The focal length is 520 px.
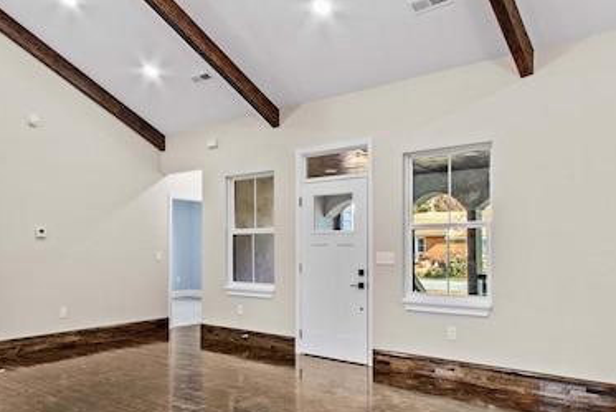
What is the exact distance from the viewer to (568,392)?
4272 mm

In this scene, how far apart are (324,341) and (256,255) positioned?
1.53 meters

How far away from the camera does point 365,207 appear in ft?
18.5

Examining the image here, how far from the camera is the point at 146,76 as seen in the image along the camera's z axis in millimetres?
6413

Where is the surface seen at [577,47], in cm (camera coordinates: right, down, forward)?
(219, -128, 448)

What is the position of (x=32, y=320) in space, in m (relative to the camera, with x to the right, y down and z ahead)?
(-3.39, 1.40, 6.15)

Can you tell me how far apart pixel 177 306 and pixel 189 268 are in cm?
200

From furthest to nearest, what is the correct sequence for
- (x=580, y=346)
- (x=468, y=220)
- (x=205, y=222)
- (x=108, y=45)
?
1. (x=205, y=222)
2. (x=108, y=45)
3. (x=468, y=220)
4. (x=580, y=346)

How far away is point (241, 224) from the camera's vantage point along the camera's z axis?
6.93 m

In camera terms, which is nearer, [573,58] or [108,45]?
[573,58]

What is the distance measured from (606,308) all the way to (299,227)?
125 inches

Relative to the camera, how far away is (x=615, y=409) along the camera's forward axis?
158 inches

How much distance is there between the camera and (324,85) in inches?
227

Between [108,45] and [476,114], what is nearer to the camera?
[476,114]

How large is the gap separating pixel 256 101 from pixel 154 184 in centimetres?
252

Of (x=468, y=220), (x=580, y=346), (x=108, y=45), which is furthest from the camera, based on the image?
(x=108, y=45)

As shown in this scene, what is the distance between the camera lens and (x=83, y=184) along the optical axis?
6.79 metres

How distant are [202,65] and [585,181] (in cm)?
403

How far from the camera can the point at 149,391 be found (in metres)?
4.40

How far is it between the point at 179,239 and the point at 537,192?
8.94m

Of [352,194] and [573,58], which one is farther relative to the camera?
[352,194]

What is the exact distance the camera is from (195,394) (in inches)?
170

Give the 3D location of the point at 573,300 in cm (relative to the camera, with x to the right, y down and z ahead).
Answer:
(217, 78, 433)
